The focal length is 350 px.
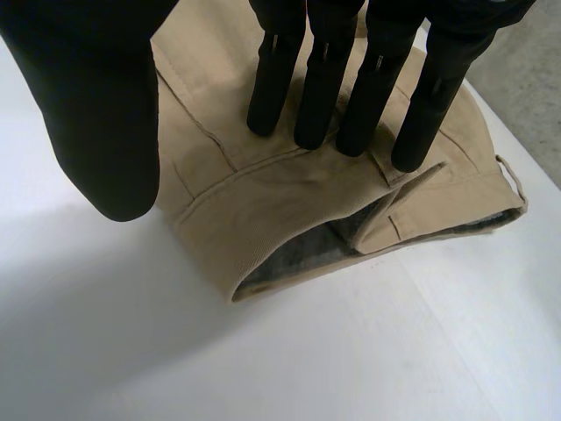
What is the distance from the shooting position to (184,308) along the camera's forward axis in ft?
0.48

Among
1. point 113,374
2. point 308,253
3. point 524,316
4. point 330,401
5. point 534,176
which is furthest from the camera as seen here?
point 534,176

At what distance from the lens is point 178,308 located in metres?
0.14

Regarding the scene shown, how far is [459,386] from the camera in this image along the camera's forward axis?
204 mm

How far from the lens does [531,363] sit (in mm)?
252

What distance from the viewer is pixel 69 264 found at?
13.3 cm

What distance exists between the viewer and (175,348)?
136 mm

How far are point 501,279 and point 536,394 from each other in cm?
9.1

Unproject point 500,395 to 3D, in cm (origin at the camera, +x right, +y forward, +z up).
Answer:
(14.2, 21.8, -12.0)

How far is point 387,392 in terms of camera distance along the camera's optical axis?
6.91 inches

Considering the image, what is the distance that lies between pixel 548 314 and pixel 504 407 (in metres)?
0.14

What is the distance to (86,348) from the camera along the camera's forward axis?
122mm

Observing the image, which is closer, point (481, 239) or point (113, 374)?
point (113, 374)

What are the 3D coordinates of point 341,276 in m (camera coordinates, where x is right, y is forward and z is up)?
(0.037, 0.202, -0.040)

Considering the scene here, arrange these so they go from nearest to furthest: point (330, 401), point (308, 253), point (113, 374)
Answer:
point (113, 374), point (330, 401), point (308, 253)

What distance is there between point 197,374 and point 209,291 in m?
0.03

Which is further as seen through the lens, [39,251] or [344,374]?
[344,374]

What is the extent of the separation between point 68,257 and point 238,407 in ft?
0.29

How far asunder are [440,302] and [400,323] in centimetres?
4.9

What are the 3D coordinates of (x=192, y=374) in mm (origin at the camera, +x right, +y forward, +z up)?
(-33, 134, -65)

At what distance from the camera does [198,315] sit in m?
0.15

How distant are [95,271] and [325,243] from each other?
0.12 meters

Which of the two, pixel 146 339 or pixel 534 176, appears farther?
pixel 534 176
